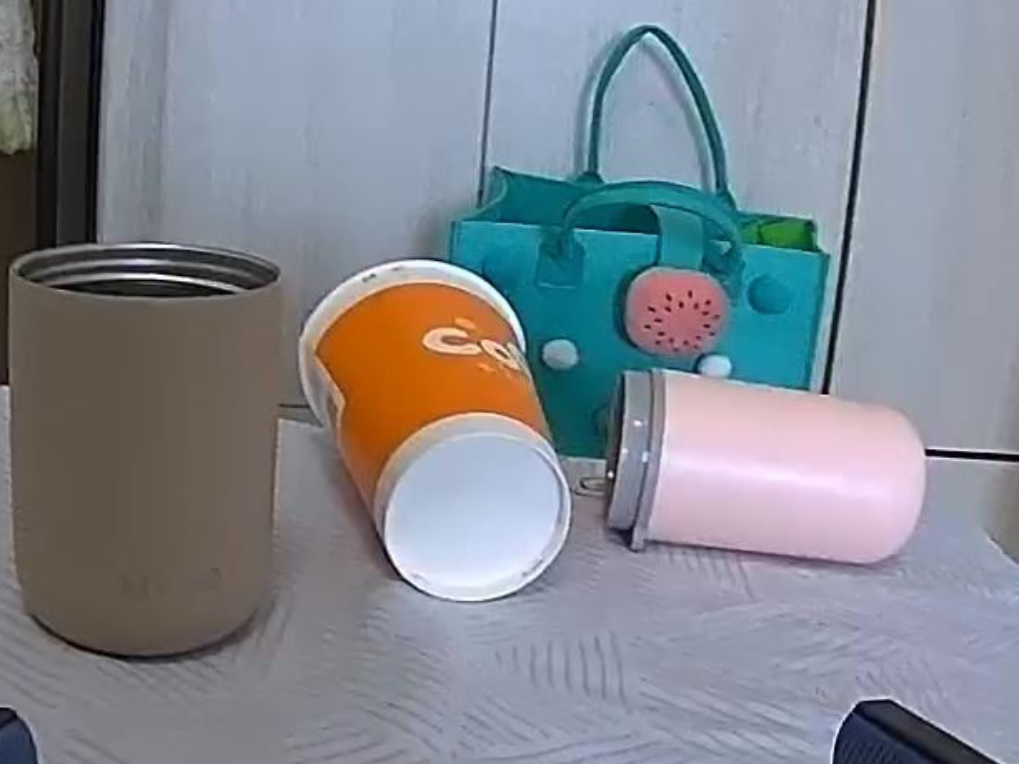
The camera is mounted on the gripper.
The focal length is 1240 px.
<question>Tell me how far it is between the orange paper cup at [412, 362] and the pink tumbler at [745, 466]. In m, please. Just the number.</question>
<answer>0.121</answer>
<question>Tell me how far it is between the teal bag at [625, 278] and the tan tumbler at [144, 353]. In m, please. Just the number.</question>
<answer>0.676</answer>
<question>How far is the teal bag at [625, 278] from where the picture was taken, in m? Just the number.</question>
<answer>0.933</answer>
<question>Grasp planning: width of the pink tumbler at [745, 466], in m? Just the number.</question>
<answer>0.059</answer>
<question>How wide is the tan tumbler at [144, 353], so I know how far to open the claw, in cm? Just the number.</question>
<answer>7.1</answer>
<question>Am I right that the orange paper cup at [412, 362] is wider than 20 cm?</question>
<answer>No.</answer>
